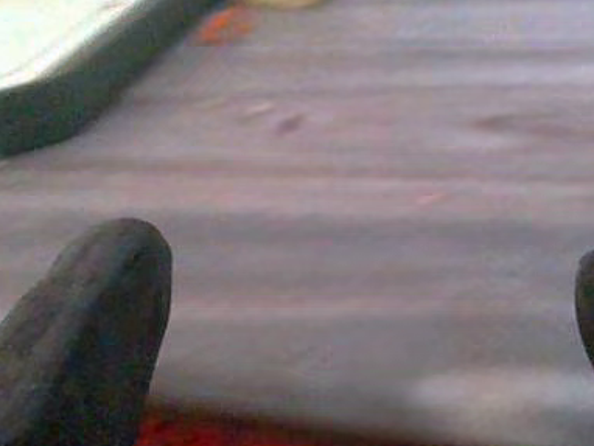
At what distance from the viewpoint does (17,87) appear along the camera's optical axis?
0.203m

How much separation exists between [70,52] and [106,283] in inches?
6.20

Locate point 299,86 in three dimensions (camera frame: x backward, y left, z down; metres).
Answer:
(-0.229, -0.001, -0.050)

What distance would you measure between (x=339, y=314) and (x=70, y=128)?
12.6 centimetres

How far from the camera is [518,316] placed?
13.0 centimetres

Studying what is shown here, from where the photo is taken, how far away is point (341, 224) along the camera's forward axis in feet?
0.527

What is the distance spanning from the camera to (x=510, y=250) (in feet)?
0.480

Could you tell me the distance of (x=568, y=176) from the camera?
0.552 feet

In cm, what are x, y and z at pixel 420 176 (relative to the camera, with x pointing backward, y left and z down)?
(-17.5, -3.5, -1.3)

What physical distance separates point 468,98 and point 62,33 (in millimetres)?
148

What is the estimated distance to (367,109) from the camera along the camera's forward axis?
20.9 cm

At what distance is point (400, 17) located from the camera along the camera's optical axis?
28.0cm

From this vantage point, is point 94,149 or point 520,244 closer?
point 520,244

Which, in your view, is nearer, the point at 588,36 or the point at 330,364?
the point at 330,364

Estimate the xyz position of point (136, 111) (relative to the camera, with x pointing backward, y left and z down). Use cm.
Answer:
(-22.1, 5.6, -3.9)

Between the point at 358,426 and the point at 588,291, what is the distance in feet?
0.182

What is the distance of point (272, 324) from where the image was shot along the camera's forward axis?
13.7 centimetres

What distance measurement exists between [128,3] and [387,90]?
111mm

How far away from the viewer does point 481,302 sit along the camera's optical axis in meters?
0.135

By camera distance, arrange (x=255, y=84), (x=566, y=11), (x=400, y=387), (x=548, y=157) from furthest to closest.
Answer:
1. (x=566, y=11)
2. (x=255, y=84)
3. (x=548, y=157)
4. (x=400, y=387)

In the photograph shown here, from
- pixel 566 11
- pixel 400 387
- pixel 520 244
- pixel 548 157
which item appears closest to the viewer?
pixel 400 387
